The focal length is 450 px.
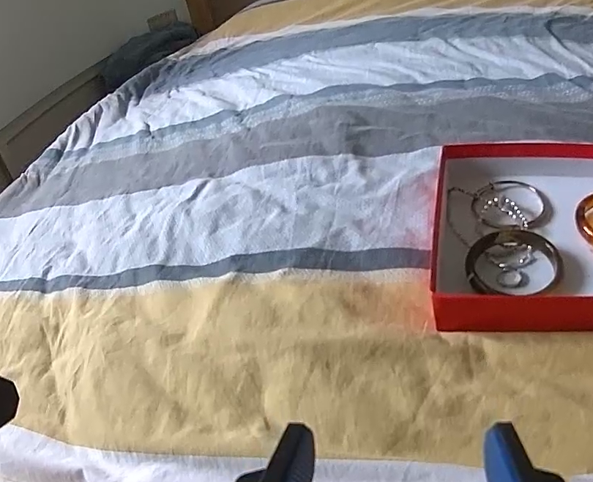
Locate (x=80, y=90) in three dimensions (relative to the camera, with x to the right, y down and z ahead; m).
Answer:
(-1.043, -0.730, 1.876)

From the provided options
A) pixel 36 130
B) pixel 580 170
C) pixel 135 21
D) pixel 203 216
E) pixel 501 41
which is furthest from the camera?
pixel 135 21

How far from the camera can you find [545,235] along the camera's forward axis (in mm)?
337

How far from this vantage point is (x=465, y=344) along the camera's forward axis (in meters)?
0.275

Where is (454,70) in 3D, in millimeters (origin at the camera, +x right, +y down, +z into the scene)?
(259, -308, 718)

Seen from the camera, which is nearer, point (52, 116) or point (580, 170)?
point (580, 170)

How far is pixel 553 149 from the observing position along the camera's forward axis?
1.250 ft

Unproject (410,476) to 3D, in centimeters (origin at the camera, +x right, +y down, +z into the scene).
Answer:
(5.6, 12.3, 20.8)

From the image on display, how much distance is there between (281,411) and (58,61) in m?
2.060

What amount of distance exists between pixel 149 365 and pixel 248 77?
79.5 cm

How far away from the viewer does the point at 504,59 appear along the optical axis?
73.0 cm

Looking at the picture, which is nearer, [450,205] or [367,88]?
[450,205]

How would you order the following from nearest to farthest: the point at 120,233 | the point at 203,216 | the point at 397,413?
the point at 397,413
the point at 203,216
the point at 120,233

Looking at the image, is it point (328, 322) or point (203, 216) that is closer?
point (328, 322)

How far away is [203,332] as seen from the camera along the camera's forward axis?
352 mm

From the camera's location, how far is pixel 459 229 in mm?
370

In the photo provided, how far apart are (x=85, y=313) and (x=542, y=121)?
57.5cm

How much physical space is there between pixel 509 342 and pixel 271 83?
30.43 inches

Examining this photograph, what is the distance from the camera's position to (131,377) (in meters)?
0.335

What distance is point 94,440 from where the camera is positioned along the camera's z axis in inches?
11.78

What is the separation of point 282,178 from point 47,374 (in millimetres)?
333

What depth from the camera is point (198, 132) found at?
776mm

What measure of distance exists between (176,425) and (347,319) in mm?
145
